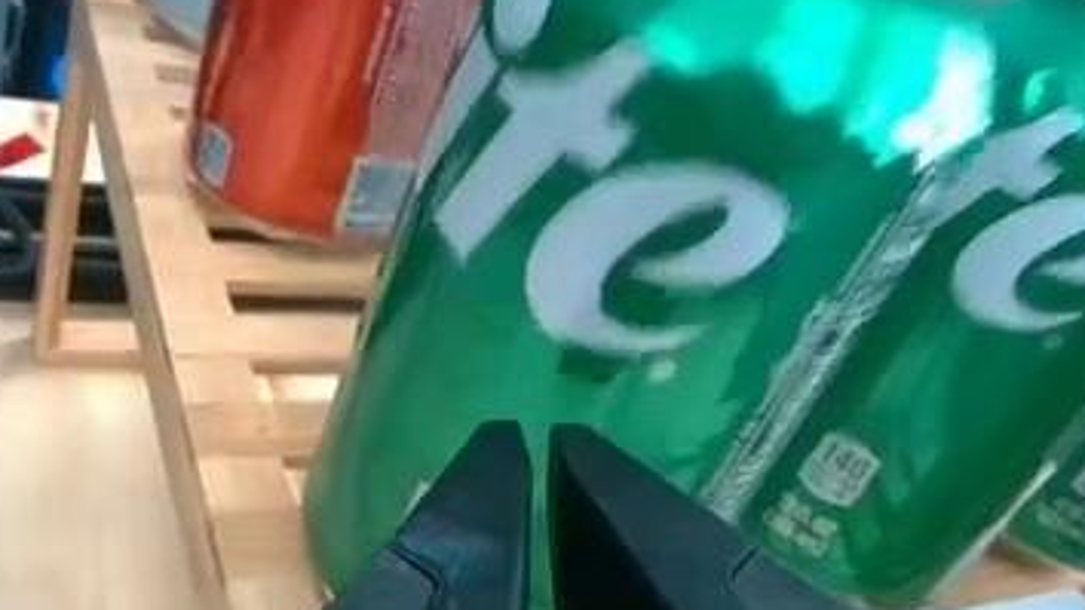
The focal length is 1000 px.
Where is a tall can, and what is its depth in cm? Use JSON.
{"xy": [718, 87], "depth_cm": 9.6}
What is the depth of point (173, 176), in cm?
25.3
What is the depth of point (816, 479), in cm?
18.4
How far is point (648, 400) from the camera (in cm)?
11.8
